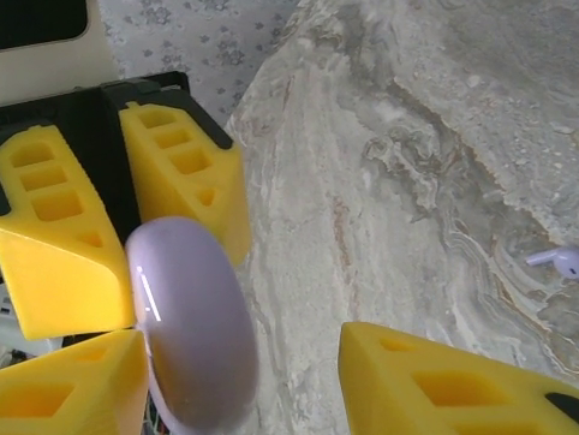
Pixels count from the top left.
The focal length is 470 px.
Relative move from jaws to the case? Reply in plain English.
You'd move 0.4 inches to the left, 0.4 inches up and 0.2 inches back.
